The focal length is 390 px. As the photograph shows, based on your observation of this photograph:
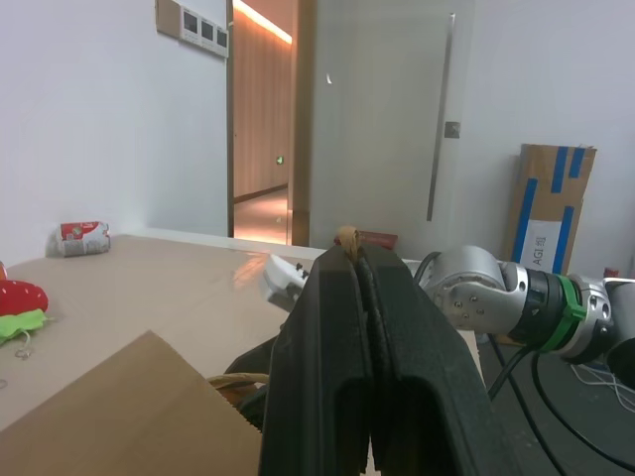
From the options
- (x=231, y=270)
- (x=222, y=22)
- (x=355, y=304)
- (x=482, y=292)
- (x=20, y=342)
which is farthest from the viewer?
(x=222, y=22)

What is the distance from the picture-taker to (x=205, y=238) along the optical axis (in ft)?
2.992

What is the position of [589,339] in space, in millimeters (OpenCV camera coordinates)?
(195, 74, 273)

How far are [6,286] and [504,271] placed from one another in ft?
1.861

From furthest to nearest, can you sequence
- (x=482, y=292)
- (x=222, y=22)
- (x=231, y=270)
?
(x=222, y=22) > (x=231, y=270) > (x=482, y=292)

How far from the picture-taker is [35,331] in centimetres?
48.1

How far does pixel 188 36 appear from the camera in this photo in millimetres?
1020

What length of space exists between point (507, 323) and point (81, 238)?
772 millimetres

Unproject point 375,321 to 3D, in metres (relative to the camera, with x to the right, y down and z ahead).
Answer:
(0.010, 0.014, 0.064)

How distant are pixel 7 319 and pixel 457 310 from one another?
497 mm

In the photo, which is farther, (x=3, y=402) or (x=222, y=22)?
(x=222, y=22)

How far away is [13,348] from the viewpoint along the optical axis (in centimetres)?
44.1

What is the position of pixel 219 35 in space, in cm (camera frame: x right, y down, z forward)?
(-28.6, -59.7, 114.1)

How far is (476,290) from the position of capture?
0.270 metres

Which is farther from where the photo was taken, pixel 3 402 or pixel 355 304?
pixel 3 402

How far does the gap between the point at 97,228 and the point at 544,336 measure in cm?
79.4

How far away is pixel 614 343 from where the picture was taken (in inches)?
10.64

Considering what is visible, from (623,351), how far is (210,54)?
1.173 meters

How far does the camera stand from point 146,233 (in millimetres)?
920

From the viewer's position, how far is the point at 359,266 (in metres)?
0.079

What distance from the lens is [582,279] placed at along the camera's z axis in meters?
0.295

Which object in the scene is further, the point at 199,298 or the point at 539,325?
the point at 199,298

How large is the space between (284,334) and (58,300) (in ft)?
2.056
